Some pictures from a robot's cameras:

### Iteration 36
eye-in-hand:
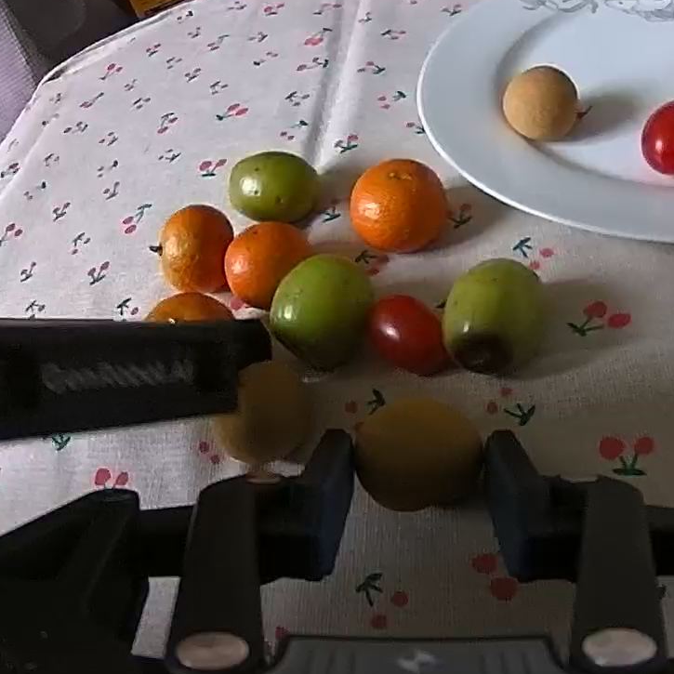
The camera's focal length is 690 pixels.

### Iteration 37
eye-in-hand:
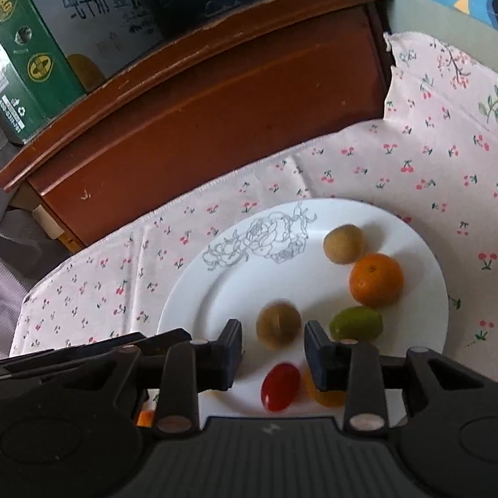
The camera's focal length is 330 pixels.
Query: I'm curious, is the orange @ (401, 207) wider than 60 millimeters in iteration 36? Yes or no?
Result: No.
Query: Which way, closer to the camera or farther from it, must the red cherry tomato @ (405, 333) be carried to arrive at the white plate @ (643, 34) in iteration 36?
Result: Farther.
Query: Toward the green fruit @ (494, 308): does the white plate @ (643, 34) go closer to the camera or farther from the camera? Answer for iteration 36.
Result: Closer.
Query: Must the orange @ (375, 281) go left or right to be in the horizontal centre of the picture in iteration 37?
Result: Left.
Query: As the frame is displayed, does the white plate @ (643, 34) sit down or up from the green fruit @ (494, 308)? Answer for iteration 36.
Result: Up.
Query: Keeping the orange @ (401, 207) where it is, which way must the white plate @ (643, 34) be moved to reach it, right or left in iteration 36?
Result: Left.
